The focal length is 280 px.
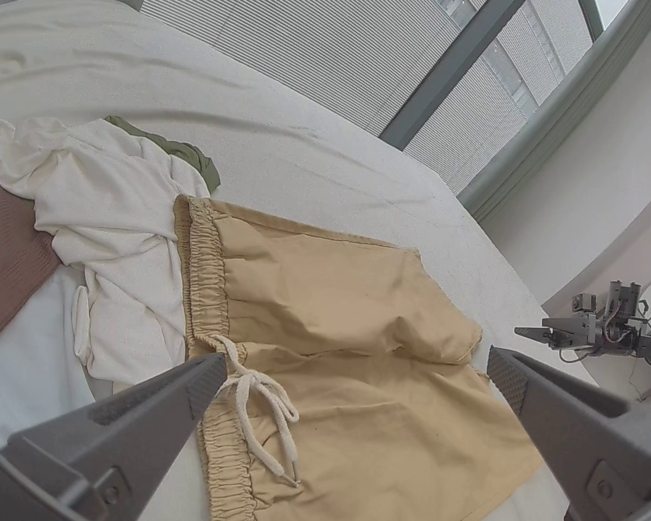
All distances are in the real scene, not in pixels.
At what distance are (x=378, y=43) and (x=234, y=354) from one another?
1.39 metres

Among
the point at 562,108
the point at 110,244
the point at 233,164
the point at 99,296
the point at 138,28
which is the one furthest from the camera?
the point at 562,108

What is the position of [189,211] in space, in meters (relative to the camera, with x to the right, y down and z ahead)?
(-0.127, -0.042, 0.247)

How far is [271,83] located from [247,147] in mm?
563

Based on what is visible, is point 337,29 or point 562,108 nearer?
point 337,29

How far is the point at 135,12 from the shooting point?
0.60 m

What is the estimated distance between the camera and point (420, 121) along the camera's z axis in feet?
4.23

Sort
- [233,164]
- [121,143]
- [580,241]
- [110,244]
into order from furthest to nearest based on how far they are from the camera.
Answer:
[580,241]
[233,164]
[121,143]
[110,244]

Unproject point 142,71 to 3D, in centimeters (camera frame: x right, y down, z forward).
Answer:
(-37.4, -35.3, 42.3)

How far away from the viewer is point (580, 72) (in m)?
1.07

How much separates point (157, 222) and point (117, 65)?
0.44 metres

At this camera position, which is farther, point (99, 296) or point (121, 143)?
point (121, 143)

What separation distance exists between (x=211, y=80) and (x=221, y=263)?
1.931 ft

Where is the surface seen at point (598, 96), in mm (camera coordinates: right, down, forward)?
(1912, -1078, 1190)

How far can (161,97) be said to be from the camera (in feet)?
1.34

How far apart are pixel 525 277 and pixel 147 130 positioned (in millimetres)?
2170

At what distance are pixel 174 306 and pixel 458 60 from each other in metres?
1.55

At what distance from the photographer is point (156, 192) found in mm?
240

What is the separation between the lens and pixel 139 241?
0.20 meters

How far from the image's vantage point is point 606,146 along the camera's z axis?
1.23 meters

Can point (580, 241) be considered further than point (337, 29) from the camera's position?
Yes

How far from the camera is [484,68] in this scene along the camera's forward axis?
3.671 ft

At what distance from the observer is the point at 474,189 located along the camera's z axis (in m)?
1.66
